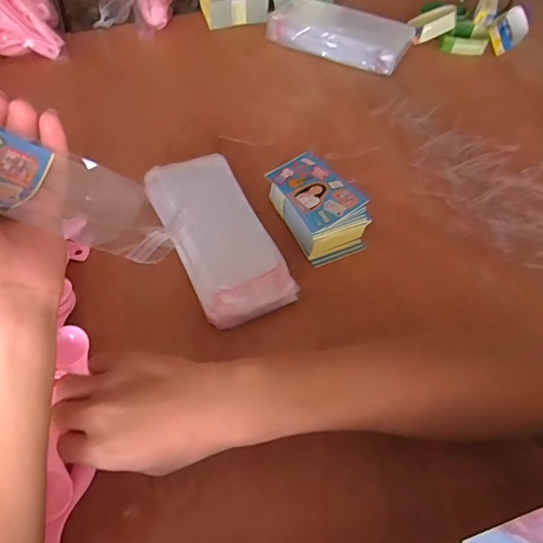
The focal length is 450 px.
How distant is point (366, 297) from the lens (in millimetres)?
436

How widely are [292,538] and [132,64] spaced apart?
64.8cm

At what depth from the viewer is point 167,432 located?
26.8 cm

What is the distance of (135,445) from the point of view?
0.265 meters

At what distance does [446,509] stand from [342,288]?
0.673 feet

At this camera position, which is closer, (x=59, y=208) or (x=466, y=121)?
(x=59, y=208)

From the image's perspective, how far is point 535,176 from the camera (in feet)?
1.764

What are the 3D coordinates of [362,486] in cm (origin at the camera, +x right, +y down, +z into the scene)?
(6.8, 16.3, 33.5)

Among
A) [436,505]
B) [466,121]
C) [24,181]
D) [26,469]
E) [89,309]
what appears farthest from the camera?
[466,121]

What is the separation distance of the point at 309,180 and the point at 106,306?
0.237m

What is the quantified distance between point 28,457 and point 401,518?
0.260 m

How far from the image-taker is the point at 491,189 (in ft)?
1.744

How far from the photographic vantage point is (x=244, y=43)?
0.697 metres

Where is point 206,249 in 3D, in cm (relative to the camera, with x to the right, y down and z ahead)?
(-6.3, -2.1, 43.5)

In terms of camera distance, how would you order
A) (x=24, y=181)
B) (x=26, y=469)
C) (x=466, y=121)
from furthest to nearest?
(x=466, y=121)
(x=24, y=181)
(x=26, y=469)

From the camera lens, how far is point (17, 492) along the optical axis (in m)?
0.207

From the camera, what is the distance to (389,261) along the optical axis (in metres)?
0.462

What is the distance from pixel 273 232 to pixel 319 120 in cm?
21.0

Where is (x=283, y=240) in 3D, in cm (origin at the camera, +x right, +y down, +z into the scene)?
(1.2, -3.1, 47.4)

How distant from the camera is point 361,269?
45.4 centimetres

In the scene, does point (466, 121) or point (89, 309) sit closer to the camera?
point (89, 309)

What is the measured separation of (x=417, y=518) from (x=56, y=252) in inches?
12.06

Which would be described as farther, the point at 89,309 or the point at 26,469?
the point at 89,309
